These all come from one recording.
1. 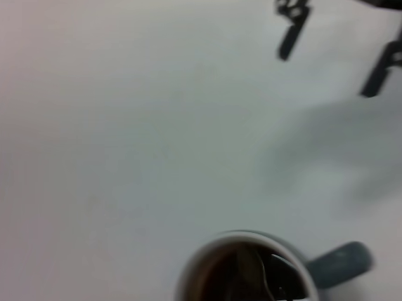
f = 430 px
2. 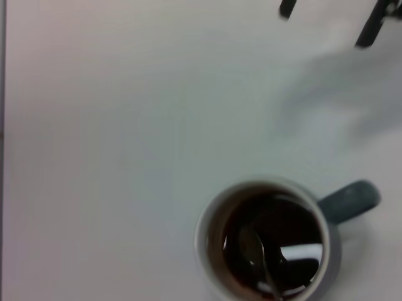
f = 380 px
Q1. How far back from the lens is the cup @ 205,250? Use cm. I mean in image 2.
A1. Estimated at 24.0 cm.

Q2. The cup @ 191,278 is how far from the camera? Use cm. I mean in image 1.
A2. 25.6 cm or so.

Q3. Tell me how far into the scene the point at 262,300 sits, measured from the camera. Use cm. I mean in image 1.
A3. It's about 30.3 cm away.

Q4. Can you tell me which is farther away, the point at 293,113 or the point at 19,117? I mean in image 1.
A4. Farther: the point at 19,117

